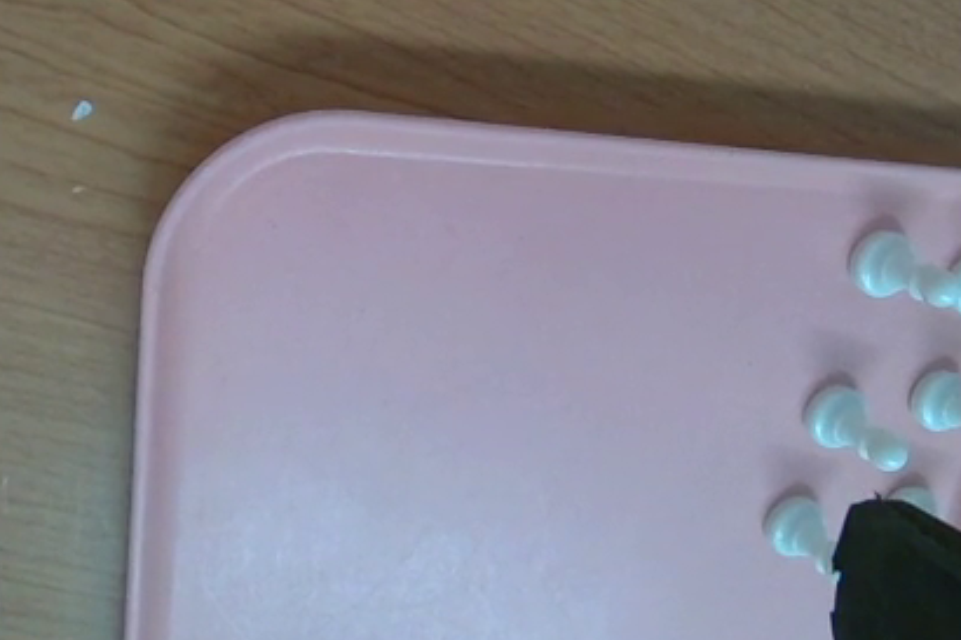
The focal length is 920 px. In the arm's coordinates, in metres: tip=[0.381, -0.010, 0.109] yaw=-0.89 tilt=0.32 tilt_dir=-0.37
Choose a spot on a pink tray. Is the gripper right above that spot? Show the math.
Pink tray: at (439, 366)
Where the gripper would land: (281, 278)
Error right in the picture ~ 0.033 m
Error up in the picture ~ -0.023 m
Picture right, in the arm's axes = (cos(yaw), sin(yaw)) = (cos(-0.89), sin(-0.89)) = (0.629, -0.777)
Picture up, in the arm's axes = (-sin(yaw), cos(yaw)) = (0.777, 0.629)
Move = error right * picture right + error up * picture up = 0.033 * (0.629, -0.777) + (-0.023) * (0.777, 0.629) = (0.003, -0.040) m
Goal = tip + move = (0.381, -0.010) + (0.003, -0.040) = (0.384, -0.050) m
Distance to move = sqrt(0.003**2 + (-0.040)**2) = 0.040 m
Lined up (within 0.02 m)? 0.040 >= 0.02, so no
